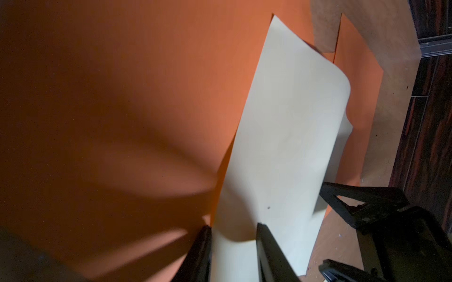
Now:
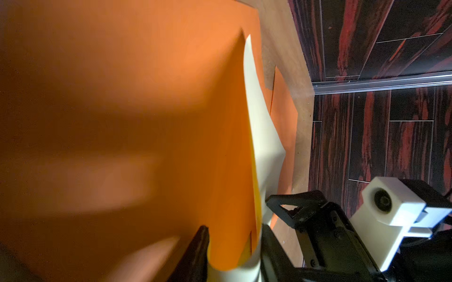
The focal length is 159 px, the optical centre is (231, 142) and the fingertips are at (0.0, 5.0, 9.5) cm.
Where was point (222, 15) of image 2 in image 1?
out of view
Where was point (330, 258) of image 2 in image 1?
[401, 273]
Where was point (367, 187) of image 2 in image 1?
out of view
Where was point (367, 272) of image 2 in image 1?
out of view
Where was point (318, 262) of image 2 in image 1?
[383, 273]
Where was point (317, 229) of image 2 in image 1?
[388, 236]
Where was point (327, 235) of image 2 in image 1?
[402, 245]
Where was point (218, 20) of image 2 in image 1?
out of view
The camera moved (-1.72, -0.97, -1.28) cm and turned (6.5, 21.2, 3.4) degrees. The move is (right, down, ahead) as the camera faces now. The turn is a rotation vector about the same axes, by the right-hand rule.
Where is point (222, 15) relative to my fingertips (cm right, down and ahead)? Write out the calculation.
In image 1: out of view, so can't triangulate
Depth ≈ 9.7 cm
Right of the camera ≈ -0.6 cm
Down from the camera ≈ -7.3 cm
From the fingertips = (right, down, depth) - fingertips = (-0.6, -7.3, 9.7) - (0.0, 5.0, 9.5) = (-0.6, -12.3, 0.2) cm
Would the fingertips close on that exact spot? no
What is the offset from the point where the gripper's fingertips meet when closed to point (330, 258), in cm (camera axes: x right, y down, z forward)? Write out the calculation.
In image 1: (401, 273)
Lens distortion: small
Without the rotation = (401, 273) rotated by (-6.5, -21.2, -3.4) degrees = (322, 258)
Disparity in x = 322 - 330 = -8 px, too small to triangulate
Depth ≈ 18.7 cm
Right of the camera ≈ 11.6 cm
Down from the camera ≈ 12.8 cm
From the fingertips = (right, down, depth) - fingertips = (11.6, 12.8, 18.7) - (0.0, 5.0, 9.5) = (11.6, 7.8, 9.2) cm
Would the fingertips close on that exact spot? no
